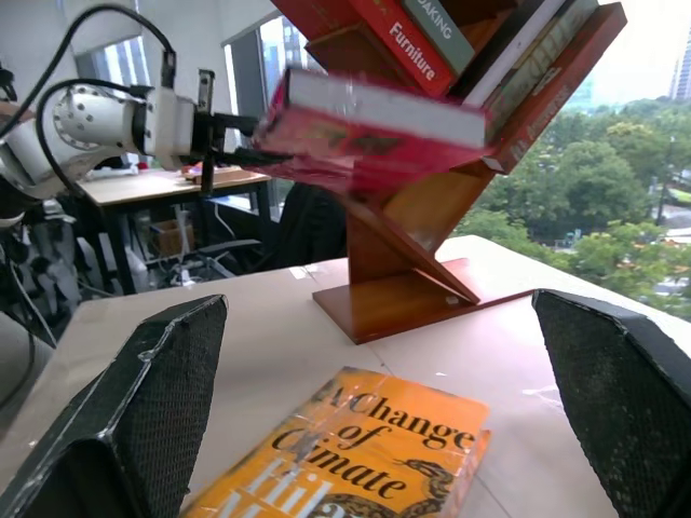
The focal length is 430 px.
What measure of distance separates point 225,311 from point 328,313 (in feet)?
1.610

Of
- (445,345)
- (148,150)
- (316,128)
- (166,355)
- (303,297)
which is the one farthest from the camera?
(303,297)

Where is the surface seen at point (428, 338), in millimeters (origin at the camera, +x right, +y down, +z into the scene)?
(108, 98, 511)

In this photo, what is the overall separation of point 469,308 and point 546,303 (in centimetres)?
49.2

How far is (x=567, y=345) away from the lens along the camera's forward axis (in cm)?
8.7

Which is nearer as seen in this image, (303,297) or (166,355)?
(166,355)

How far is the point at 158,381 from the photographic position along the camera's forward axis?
0.067m

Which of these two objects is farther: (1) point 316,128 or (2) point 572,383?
(1) point 316,128

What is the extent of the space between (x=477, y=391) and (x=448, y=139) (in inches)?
9.53

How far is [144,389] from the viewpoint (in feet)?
0.209

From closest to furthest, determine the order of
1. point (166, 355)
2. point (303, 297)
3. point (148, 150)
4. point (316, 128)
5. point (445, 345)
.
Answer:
point (166, 355)
point (316, 128)
point (148, 150)
point (445, 345)
point (303, 297)

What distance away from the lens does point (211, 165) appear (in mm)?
416

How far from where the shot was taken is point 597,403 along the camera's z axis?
7.6 cm

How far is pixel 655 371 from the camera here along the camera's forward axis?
6.3 cm

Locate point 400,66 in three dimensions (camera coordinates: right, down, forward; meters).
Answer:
(0.062, -0.194, 0.427)

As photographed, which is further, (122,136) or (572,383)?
(122,136)

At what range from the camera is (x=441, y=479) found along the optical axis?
28.8 cm

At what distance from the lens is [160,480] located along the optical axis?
0.066 m

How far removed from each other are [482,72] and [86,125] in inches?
15.61

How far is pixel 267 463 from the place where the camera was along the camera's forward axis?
1.026 ft

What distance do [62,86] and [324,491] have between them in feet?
1.330

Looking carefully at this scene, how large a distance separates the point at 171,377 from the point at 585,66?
508mm

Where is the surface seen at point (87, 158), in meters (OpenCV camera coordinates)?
(-0.244, -0.097, 0.406)
